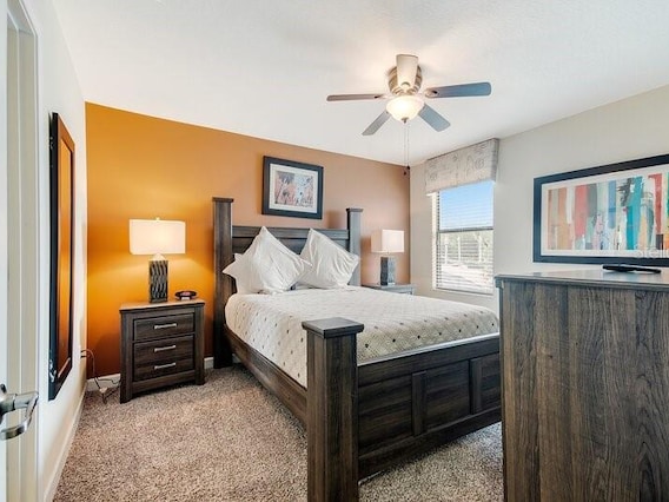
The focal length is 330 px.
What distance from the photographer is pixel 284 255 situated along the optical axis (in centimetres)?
354

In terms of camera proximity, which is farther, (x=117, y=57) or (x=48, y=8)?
(x=117, y=57)

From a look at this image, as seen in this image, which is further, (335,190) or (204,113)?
(335,190)

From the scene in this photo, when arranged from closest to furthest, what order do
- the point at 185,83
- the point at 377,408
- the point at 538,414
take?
the point at 538,414 < the point at 377,408 < the point at 185,83

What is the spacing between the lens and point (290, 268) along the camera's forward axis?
11.5 ft

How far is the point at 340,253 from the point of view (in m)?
3.93

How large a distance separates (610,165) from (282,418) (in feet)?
11.4

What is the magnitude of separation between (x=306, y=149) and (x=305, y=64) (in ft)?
6.04

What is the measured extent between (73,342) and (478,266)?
4.06 m

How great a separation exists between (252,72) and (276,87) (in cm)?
26

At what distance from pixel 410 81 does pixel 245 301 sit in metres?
2.22

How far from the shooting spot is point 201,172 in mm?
3532

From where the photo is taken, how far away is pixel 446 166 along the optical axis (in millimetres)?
4304

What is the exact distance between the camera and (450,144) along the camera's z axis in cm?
402

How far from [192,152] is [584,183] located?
3891 mm

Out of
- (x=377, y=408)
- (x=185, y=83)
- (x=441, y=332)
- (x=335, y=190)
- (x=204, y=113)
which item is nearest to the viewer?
(x=377, y=408)

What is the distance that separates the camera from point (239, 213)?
375 cm

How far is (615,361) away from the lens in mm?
826

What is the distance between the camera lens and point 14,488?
133 centimetres

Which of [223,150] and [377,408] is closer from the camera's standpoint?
[377,408]

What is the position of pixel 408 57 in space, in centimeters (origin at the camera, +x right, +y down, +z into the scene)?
(47, -123, 207)

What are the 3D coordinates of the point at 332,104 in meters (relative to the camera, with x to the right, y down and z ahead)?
(-0.01, -1.33, 2.97)

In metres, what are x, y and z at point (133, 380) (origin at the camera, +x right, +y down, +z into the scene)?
(-1.62, 1.04, 2.71)
